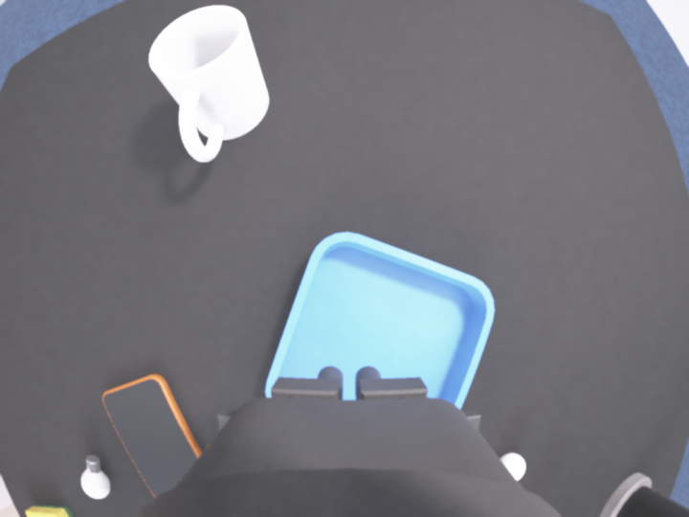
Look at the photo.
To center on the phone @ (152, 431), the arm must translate left.
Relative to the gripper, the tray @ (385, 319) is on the right.
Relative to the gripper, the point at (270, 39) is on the left.
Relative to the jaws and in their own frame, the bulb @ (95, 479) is 22.9 centimetres to the left, 14.1 centimetres down and 3.0 centimetres forward.
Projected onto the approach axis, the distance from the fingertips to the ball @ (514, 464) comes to 5.1 centimetres.
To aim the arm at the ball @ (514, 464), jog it 13.2 centimetres to the right and 10.4 centimetres down.
